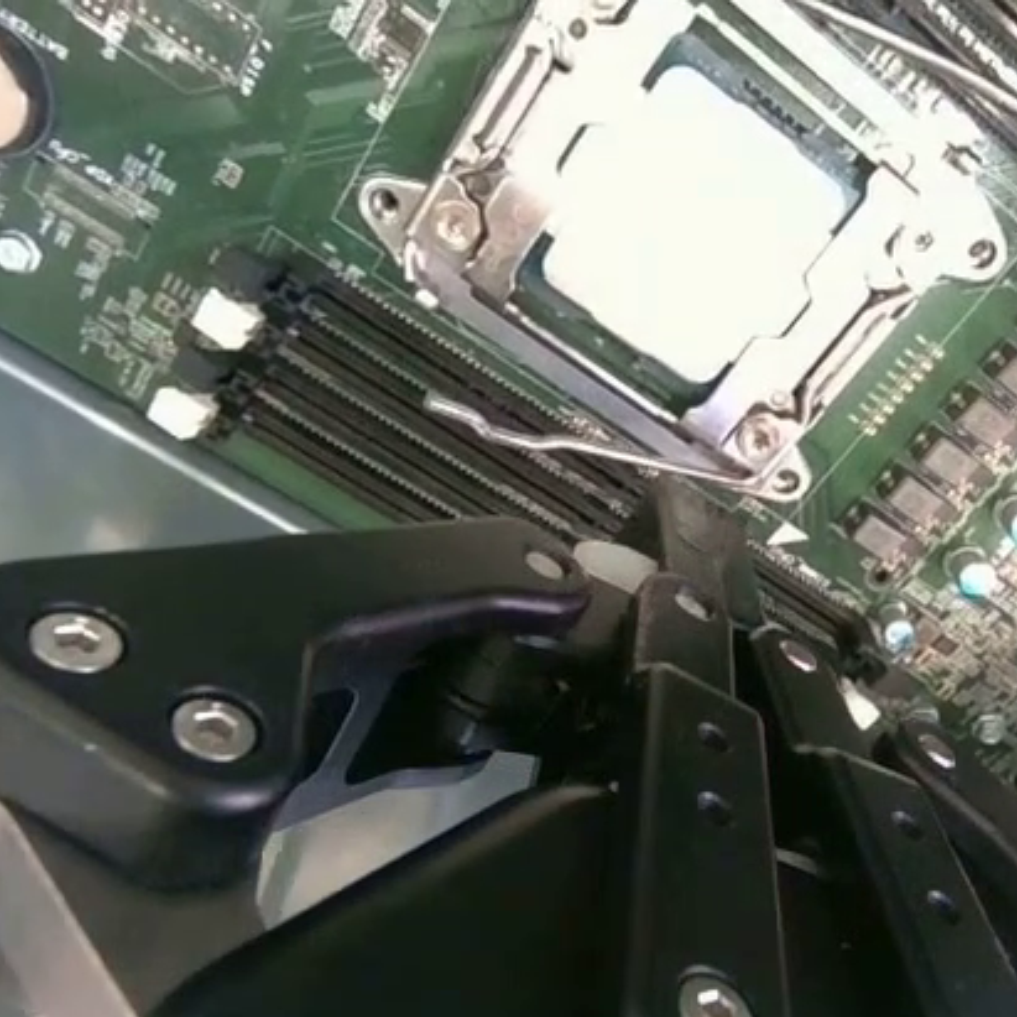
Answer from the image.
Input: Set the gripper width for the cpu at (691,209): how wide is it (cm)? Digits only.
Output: 4.9
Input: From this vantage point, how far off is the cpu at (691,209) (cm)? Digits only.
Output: 17.1
